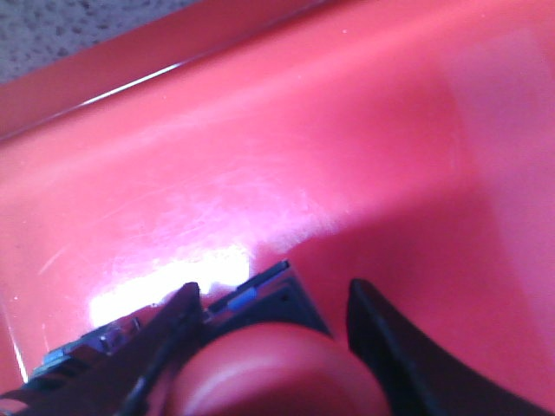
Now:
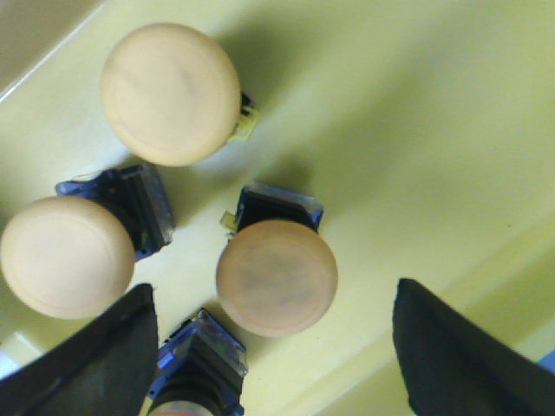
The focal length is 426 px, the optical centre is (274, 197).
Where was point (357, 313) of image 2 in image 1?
out of view
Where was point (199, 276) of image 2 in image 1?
out of view
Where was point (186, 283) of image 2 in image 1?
out of view
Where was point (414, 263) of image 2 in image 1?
out of view
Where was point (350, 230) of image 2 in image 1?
out of view
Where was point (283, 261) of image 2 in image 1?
out of view
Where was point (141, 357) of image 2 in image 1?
on the gripper
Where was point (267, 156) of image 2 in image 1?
out of view
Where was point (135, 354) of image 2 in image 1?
on the gripper
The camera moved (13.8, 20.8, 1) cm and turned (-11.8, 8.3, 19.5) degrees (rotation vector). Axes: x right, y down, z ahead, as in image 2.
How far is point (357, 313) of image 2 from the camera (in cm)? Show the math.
Match in image 1: out of view, so can't triangulate
Estimated depth ≈ 21.6 cm
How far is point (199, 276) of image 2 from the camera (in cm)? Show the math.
Match in image 1: out of view, so can't triangulate
Estimated depth ≈ 21.0 cm
